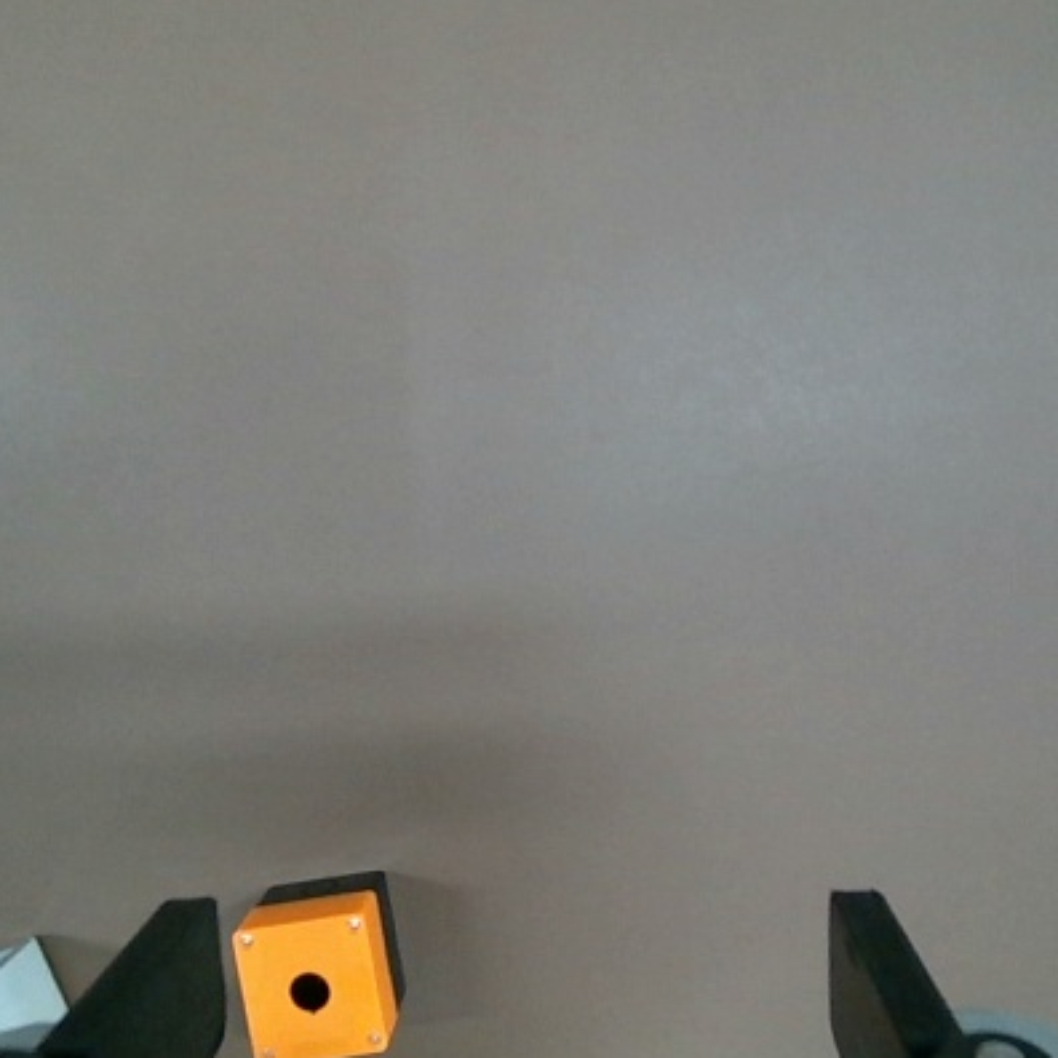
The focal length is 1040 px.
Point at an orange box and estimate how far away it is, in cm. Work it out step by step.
Pixel: (316, 944)
Opposite edges: (241, 984), (397, 958)
Size in pixels = sqrt((397 - 241)^2 + (984 - 958)^2) = 158 px
Actual size: about 8.2 cm
Distance = focal length * actual size / size in pixels = 1040 * 8.2 / 158 = 54.0 cm
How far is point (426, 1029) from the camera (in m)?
0.611
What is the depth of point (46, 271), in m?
0.585
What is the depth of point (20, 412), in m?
0.589
